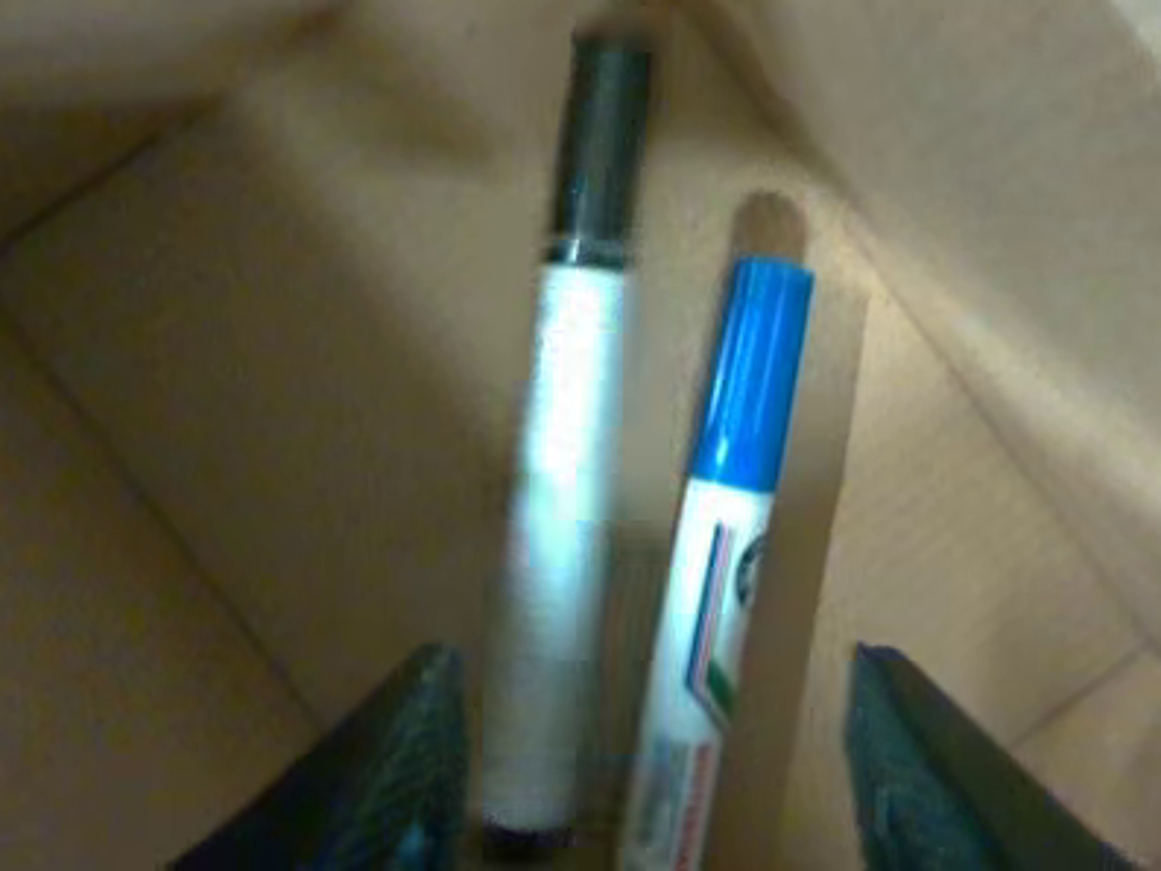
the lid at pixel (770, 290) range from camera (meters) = 0.16
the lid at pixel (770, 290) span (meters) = 0.04
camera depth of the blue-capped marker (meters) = 0.16
